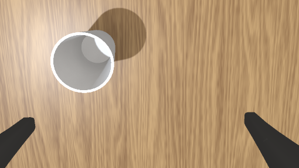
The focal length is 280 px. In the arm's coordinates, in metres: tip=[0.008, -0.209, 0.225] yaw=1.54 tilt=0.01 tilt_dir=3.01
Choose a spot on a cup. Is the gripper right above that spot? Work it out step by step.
Cup: at (83, 60)
Where the gripper would land: (151, 31)
Error right in the picture ≈ -0.093 m
Error up in the picture ≈ -0.036 m
Picture right, in the arm's axes = (cos(yaw), sin(yaw)) = (cos(1.54), sin(1.54)) = (0.031, 1.000)
Picture up, in the arm's axes = (-sin(yaw), cos(yaw)) = (-1.000, 0.031)
Move = error right × picture right + error up × picture up = -0.093 × (0.031, 1.000) + (-0.036) × (-1.000, 0.031) = (0.033, -0.094) m
Goal = tip + move = (0.008, -0.209) + (0.033, -0.094) = (0.041, -0.303) m
Length of the move = √(0.033² + (-0.094)²) = 0.100 m
Lined up (within 0.02 m)? 0.100 ≥ 0.02, so no
